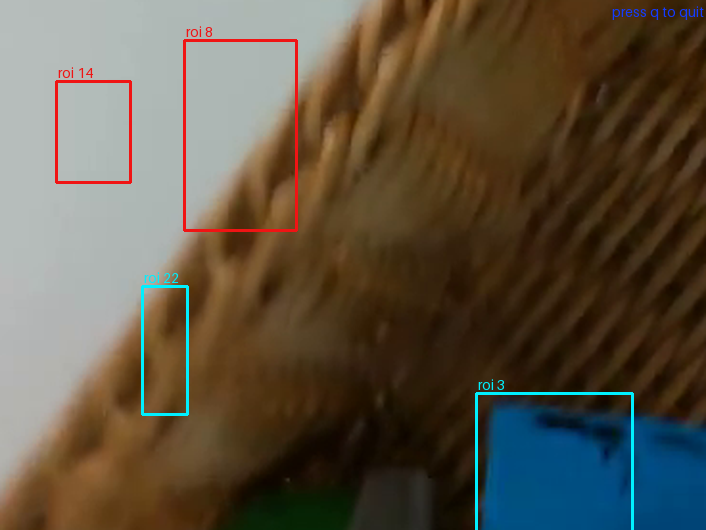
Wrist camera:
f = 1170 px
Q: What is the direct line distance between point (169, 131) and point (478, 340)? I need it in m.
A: Best guess: 0.075 m.
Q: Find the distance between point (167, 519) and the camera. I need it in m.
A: It's roughly 0.183 m from the lens.
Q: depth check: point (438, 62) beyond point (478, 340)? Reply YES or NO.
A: NO
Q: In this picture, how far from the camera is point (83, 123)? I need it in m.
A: About 0.234 m from the camera.
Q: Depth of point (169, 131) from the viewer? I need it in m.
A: Maybe 0.232 m.
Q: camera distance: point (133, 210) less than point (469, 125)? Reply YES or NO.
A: NO
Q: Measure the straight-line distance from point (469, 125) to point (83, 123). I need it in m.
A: Roughly 0.087 m in a straight line.
